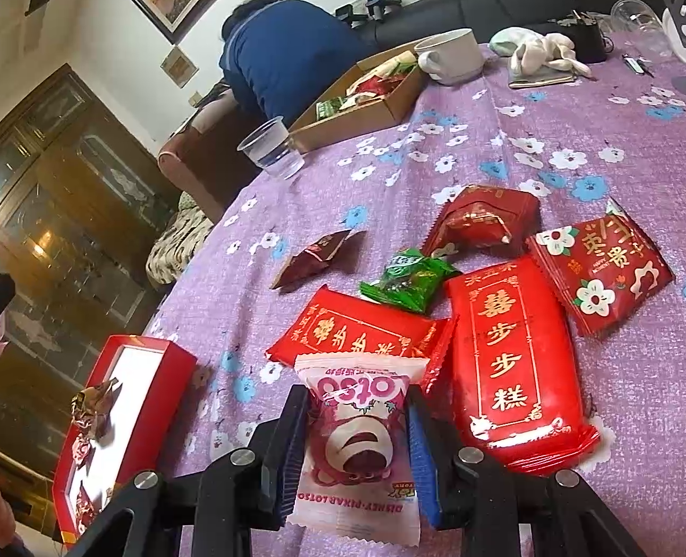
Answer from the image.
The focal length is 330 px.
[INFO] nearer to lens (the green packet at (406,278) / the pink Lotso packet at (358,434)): The pink Lotso packet
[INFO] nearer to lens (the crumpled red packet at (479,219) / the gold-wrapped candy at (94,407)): The crumpled red packet
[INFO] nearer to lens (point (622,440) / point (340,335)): Point (622,440)
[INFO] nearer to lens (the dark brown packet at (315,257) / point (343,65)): The dark brown packet at (315,257)
